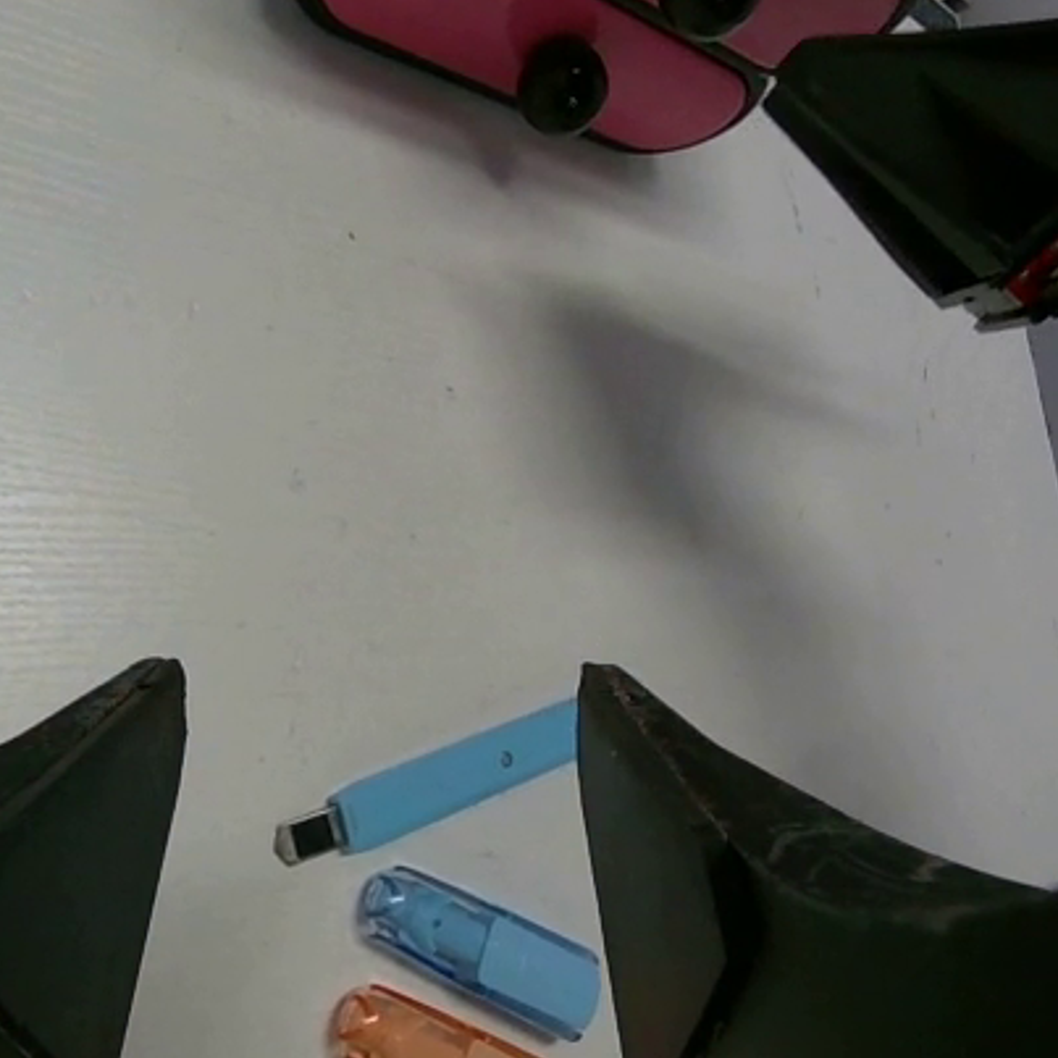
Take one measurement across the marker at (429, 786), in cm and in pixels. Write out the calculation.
Actual span ≈ 1.8 cm
Endpoints: (417, 757), (443, 818)
Span in pixels = √((443 − 417)² + (818 − 757)²) = 66 px
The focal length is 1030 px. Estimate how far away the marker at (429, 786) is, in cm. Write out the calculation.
Depth = focal length × actual span / span in pixels = 1030 × 1.8 / 66 = 28.1 cm
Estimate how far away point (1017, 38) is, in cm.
25.2
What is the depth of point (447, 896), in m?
0.281
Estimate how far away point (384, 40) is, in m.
0.315
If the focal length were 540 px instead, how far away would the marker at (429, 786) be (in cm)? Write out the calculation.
Depth = focal length × actual span / span in pixels = 540 × 1.8 / 66 = 14.7 cm
